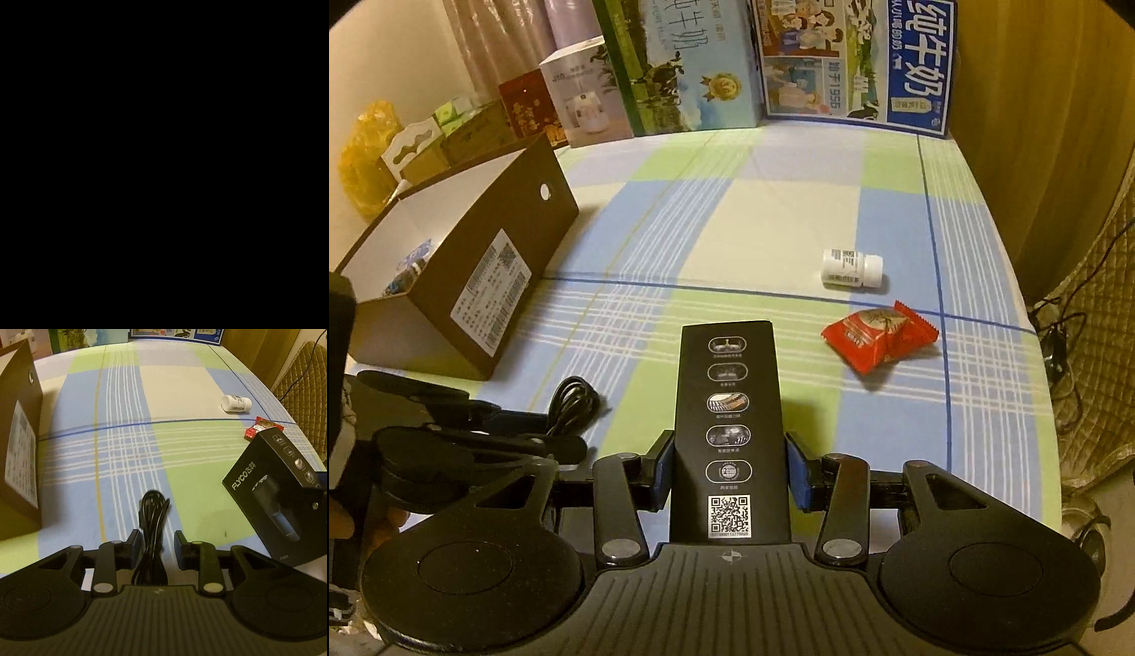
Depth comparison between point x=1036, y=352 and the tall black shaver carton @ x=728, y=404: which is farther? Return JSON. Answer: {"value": "point x=1036, y=352"}
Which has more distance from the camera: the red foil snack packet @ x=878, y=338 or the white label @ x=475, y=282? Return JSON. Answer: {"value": "white label"}
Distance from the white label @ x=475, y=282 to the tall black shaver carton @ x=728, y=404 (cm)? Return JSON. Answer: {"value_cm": 25.8}
